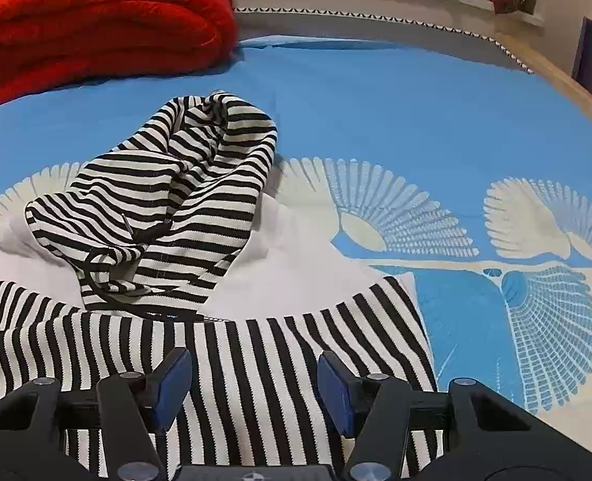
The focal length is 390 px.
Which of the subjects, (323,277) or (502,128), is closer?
(323,277)

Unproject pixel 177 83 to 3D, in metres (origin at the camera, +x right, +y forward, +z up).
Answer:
(-0.202, 0.631, 0.279)

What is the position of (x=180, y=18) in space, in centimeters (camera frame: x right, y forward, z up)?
(-18.2, 56.5, 37.6)

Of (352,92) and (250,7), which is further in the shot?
(250,7)

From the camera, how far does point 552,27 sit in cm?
92.1

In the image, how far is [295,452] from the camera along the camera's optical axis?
0.720 feet

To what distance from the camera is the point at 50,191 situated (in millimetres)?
415

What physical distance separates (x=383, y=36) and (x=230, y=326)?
857 millimetres

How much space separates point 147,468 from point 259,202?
1.018ft

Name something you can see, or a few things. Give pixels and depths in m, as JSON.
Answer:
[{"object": "striped sleeve", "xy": [258, 344], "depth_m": 0.274}, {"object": "hood", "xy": [175, 196], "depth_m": 0.372}]

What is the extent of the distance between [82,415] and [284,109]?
1.763 ft

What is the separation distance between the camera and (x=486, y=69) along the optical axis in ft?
2.58

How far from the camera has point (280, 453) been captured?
0.718 ft

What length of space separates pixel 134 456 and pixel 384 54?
2.870 ft

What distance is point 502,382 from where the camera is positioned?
27.2cm

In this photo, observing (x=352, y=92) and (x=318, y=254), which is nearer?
(x=318, y=254)

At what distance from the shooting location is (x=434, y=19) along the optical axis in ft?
3.31

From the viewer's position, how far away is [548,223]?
415 millimetres
